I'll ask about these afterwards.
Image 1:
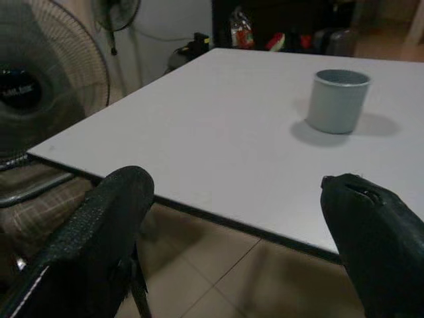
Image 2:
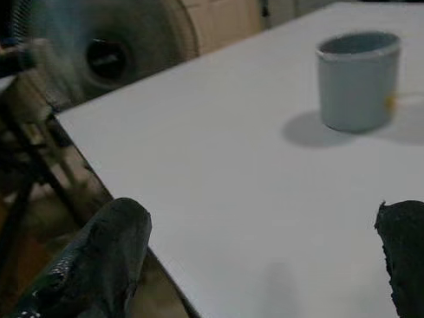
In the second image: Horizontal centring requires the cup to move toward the left.
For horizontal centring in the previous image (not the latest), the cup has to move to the left.
